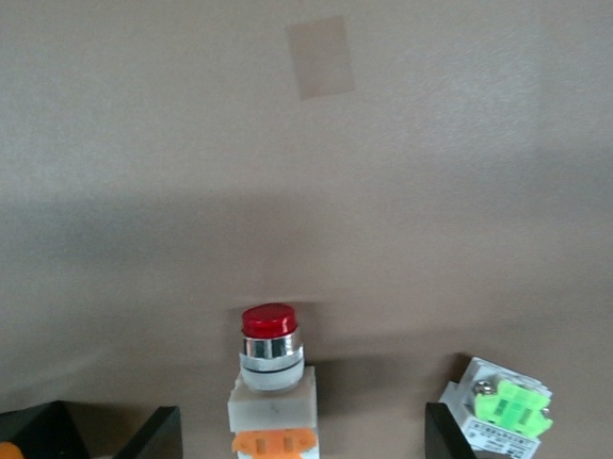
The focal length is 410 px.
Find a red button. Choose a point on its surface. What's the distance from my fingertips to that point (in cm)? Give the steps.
Where the fingertips would meet: at (305, 414), depth ≈ 16.4 cm
Red button: at (270, 320), depth ≈ 17.2 cm
Ahead = object depth - fingertip depth = 17.2 - 16.4 = 0.8 cm
Right of the fingertips ≈ -1.5 cm
Down from the fingertips ≈ -3.7 cm
Distance = √(ahead² + right² + down²) = √(0.8² + (-1.5)² + (-3.7)²) = 4.1 cm
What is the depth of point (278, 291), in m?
0.192
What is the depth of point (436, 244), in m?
0.190
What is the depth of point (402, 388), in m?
0.206
